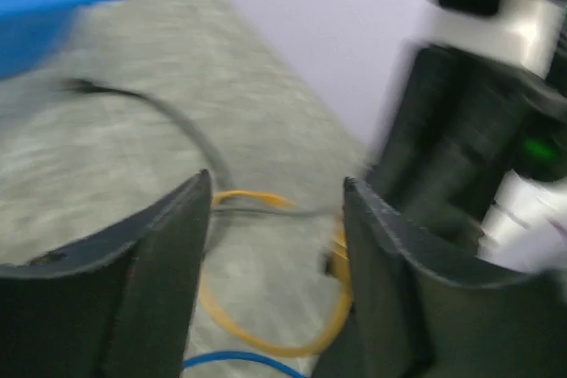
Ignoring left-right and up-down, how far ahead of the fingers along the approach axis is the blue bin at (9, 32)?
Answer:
174 mm.
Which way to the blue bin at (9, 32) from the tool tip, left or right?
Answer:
Left.
